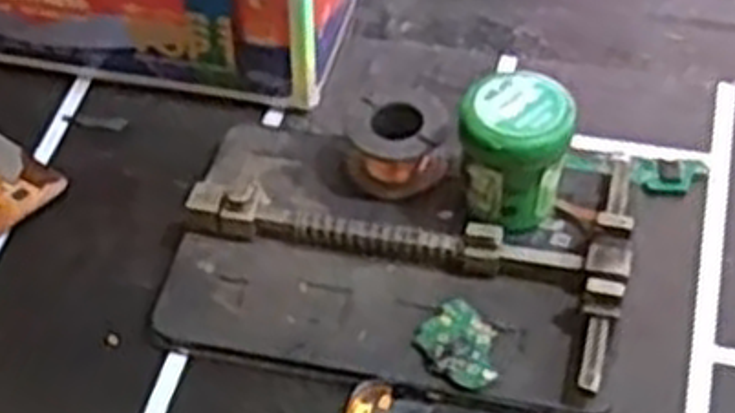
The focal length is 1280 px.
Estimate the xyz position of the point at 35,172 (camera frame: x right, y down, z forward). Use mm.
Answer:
(-108, -11, 409)

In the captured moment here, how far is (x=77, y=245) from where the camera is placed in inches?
15.34

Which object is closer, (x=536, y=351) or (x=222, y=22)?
(x=536, y=351)

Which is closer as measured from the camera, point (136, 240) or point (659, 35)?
point (136, 240)

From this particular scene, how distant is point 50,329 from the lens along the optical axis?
367mm

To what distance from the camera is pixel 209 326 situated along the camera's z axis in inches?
14.33

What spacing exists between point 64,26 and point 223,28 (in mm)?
59

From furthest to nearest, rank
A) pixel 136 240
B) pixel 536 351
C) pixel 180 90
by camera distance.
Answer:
1. pixel 180 90
2. pixel 136 240
3. pixel 536 351

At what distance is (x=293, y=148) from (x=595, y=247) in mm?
100

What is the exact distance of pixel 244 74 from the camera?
424 millimetres

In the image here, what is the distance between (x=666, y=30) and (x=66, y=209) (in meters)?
0.214

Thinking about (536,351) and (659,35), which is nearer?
(536,351)

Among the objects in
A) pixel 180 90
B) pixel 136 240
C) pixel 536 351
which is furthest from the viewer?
pixel 180 90

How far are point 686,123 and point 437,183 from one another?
0.287ft

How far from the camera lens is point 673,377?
0.357 meters

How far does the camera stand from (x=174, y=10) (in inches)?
16.31

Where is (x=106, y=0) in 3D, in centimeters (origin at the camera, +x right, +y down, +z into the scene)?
(-8.5, -6.7, 41.7)

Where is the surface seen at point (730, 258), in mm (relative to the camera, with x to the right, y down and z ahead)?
(104, 16, 387)

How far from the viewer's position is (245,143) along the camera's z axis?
1.347ft

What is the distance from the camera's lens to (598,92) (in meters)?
0.438

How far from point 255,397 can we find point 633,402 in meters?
0.101

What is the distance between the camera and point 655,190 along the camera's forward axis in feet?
1.329

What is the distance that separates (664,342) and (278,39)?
0.149 meters
